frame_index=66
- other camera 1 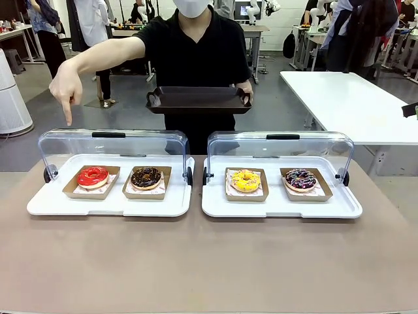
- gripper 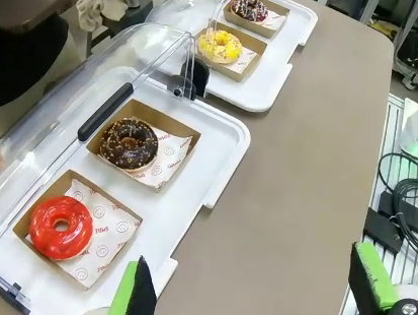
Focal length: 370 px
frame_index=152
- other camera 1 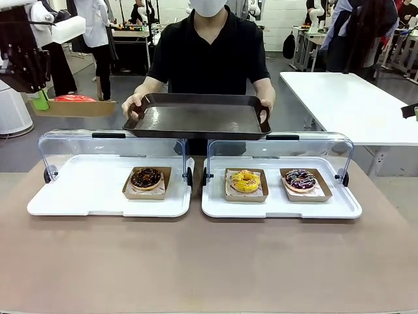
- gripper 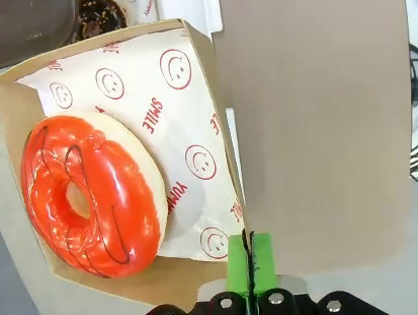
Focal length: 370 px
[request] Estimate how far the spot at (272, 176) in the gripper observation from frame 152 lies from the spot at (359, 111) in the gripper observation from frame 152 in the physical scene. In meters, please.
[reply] Approximately 0.153 metres.
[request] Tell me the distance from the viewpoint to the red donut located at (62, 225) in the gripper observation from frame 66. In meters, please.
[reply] Approximately 0.490 metres.
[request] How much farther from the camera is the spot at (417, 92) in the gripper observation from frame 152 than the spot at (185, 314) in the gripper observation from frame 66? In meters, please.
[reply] 0.084 metres.
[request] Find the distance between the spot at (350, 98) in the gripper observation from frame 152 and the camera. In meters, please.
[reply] Approximately 0.465 metres.
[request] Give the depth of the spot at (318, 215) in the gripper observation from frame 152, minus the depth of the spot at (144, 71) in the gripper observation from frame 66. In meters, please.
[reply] 0.086 metres.
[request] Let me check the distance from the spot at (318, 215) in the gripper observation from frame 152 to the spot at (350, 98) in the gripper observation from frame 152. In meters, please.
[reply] Approximately 0.182 metres.
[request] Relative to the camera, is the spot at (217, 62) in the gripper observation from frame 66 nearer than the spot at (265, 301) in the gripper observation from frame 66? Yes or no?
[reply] No.
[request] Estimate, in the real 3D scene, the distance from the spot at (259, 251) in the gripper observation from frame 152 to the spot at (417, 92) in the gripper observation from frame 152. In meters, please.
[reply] Approximately 0.558 metres.
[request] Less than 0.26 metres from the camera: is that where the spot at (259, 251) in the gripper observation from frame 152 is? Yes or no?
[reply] Yes.
